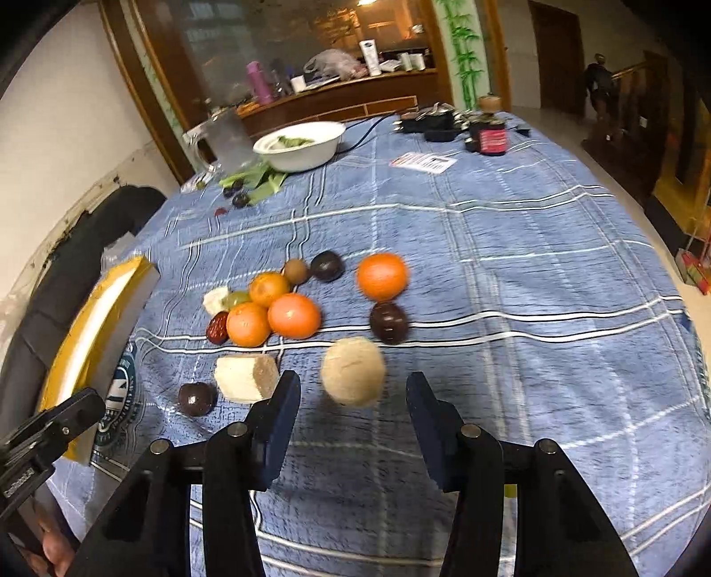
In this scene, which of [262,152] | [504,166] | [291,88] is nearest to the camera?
[504,166]

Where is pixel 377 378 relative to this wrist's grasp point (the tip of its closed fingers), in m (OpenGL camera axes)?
(0.012, 0.000, -0.006)

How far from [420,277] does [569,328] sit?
0.12 m

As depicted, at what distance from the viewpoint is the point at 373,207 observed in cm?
26.4

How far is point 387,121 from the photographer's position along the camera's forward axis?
0.49 m

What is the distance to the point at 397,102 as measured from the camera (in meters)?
0.84

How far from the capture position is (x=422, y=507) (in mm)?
106

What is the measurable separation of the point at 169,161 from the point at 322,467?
1.76 meters

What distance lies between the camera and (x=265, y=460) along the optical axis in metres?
0.07

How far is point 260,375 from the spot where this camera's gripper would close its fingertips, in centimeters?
6.3

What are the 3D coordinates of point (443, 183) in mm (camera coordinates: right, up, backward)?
(107, 144, -283)

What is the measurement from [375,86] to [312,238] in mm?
944

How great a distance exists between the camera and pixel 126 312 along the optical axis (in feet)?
0.85

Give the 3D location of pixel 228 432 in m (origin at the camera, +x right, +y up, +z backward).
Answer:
(-0.037, -0.038, -0.070)

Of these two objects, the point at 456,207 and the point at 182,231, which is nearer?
the point at 456,207

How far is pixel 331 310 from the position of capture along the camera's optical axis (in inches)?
8.08

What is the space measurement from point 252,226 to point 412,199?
194mm

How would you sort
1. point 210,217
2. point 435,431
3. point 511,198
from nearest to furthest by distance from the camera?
point 435,431 < point 511,198 < point 210,217

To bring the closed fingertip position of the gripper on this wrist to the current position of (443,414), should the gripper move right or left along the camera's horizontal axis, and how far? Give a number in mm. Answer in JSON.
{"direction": "right", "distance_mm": 30}

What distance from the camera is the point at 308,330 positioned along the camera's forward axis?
17.9 cm

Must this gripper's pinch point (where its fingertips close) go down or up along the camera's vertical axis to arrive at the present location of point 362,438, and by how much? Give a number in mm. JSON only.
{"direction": "down", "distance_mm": 36}

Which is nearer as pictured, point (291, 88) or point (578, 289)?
point (578, 289)

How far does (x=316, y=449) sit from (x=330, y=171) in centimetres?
36.5

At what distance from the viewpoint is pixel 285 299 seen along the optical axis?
17.9 centimetres

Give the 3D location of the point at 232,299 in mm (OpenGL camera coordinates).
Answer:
(-101, 6, -217)

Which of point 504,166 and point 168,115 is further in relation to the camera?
point 168,115

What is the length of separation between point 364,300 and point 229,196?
14.88 inches
